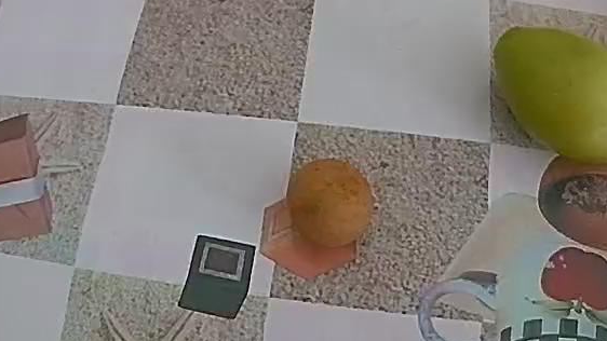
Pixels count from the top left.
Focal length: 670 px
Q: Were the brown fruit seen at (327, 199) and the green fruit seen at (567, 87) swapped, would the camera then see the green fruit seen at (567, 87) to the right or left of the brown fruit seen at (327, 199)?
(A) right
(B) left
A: (B) left
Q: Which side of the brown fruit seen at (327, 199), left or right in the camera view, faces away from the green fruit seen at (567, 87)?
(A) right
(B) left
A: (B) left
